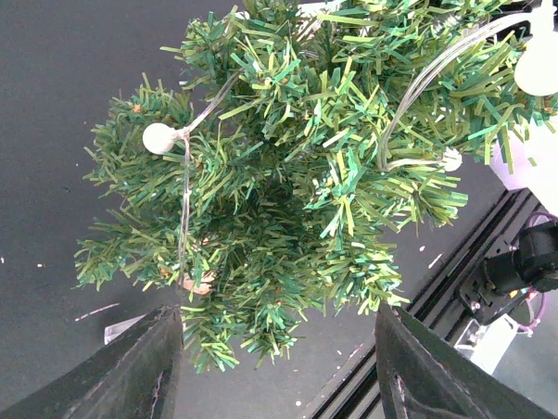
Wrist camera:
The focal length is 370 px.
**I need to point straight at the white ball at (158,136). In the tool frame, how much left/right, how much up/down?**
6.3cm left / 2.1cm up

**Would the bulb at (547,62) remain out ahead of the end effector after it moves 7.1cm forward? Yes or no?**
No

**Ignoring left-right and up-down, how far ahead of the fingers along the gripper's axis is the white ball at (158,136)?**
10.5cm

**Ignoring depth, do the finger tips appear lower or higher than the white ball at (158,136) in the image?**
Lower

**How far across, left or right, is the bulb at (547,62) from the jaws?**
7.8cm right

